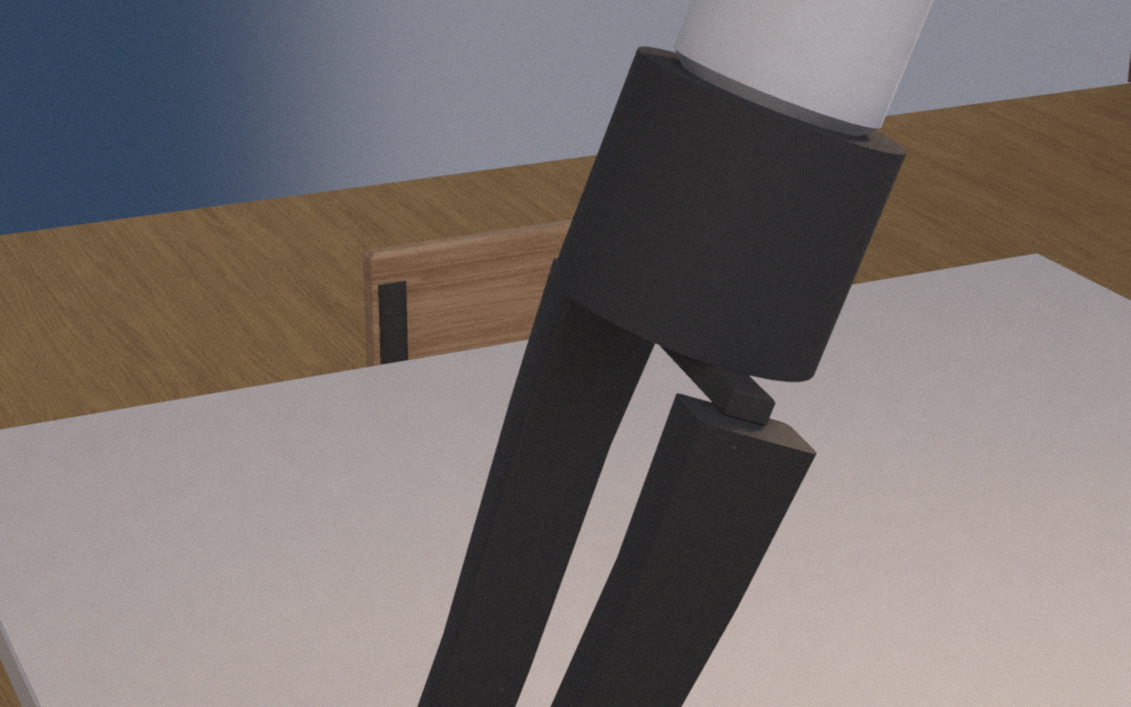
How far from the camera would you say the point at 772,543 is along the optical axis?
1.384 metres

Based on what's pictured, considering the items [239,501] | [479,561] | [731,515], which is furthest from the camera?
[239,501]

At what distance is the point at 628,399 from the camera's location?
1.722 feet

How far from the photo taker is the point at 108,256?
178.31 inches

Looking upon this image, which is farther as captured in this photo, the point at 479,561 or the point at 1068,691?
the point at 1068,691

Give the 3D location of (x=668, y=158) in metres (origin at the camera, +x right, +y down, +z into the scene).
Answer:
(0.021, -0.040, 0.446)

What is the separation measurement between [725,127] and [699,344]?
4.5cm

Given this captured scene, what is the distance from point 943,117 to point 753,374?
5187 mm

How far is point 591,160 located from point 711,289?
15.574 feet

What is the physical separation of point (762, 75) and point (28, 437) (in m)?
1.168

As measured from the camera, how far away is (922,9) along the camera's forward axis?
0.451 meters

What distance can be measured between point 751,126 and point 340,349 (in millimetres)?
3652

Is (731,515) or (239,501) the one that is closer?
(731,515)

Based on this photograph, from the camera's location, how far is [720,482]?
434 millimetres

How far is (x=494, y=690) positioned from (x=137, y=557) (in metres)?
0.866

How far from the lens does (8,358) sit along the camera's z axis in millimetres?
4014

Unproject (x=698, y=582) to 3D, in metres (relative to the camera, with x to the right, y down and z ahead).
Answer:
(0.027, 0.047, 0.443)

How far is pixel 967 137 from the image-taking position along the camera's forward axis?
5365mm

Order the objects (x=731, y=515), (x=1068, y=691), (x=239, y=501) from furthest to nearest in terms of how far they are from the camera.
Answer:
(x=239, y=501), (x=1068, y=691), (x=731, y=515)

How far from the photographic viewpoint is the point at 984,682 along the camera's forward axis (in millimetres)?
1226

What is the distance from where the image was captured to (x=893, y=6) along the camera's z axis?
0.443 meters

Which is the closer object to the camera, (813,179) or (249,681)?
(813,179)

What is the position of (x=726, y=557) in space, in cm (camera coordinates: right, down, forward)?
(3.3, 4.1, 44.2)
